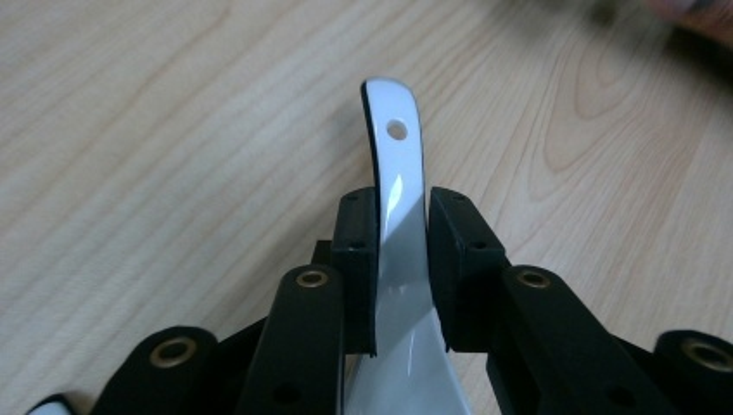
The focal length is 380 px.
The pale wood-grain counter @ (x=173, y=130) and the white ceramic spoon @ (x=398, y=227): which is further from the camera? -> the pale wood-grain counter
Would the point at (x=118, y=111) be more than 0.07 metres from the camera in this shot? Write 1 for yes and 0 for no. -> 1
